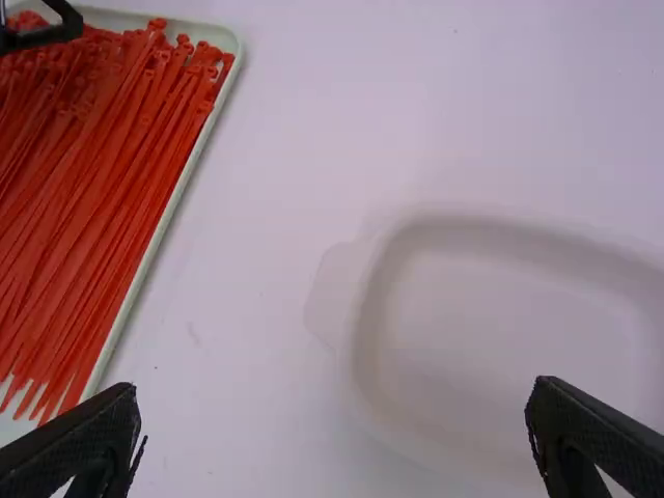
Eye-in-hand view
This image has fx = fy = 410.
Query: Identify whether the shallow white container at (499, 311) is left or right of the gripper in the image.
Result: right
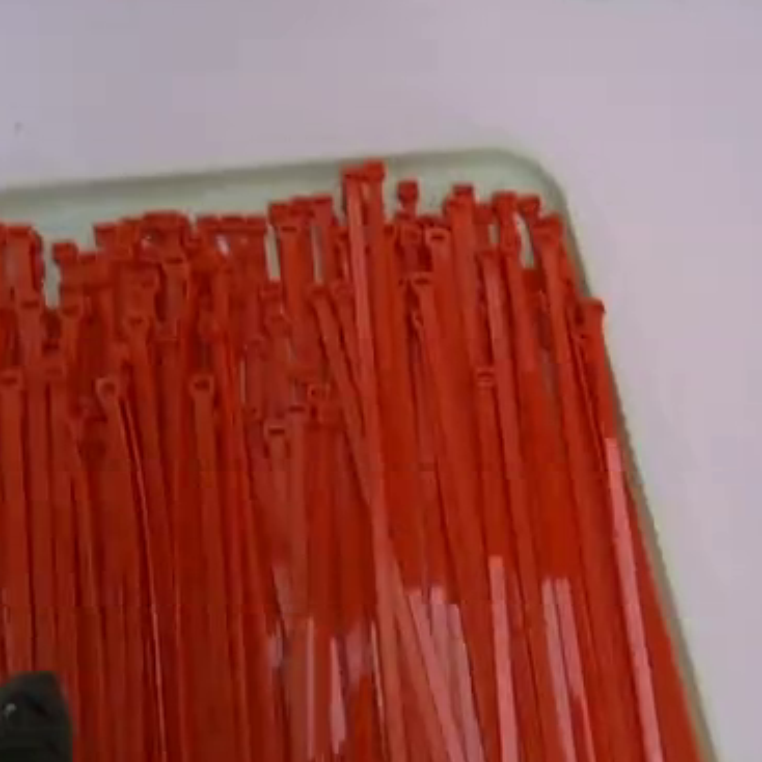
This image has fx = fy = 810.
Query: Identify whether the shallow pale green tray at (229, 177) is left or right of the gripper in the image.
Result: left
